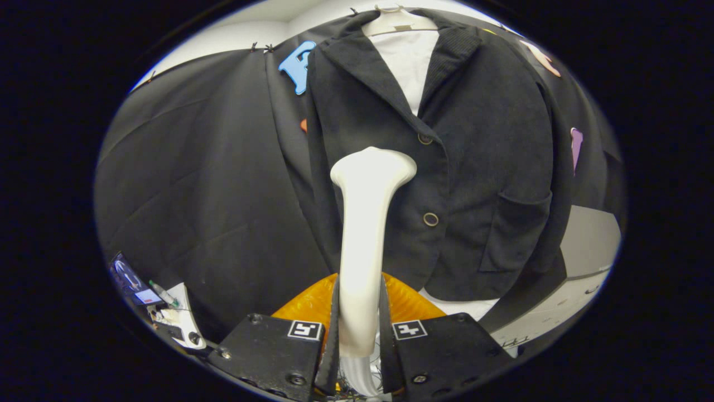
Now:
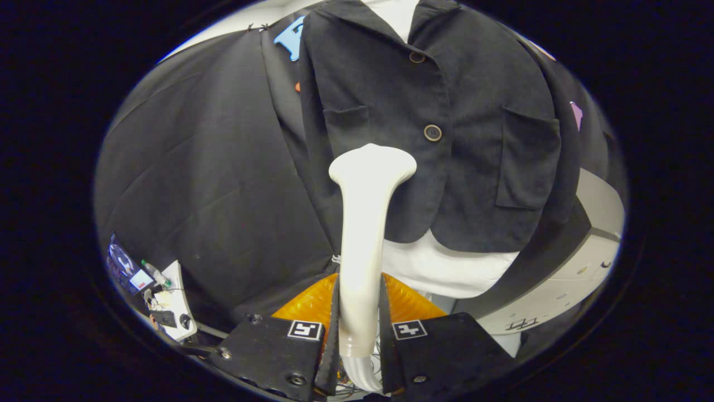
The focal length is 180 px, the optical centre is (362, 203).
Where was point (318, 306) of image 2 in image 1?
on the gripper
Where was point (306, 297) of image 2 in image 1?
on the gripper
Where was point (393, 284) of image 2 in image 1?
on the gripper
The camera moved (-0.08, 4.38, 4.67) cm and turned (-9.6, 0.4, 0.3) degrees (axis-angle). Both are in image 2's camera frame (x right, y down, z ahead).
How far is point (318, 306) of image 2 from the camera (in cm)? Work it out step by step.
In image 1: it moves with the camera, so can't triangulate
Depth ~ 9.0 cm
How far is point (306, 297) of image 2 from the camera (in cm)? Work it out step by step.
In image 1: it moves with the camera, so can't triangulate
Depth ~ 9.9 cm
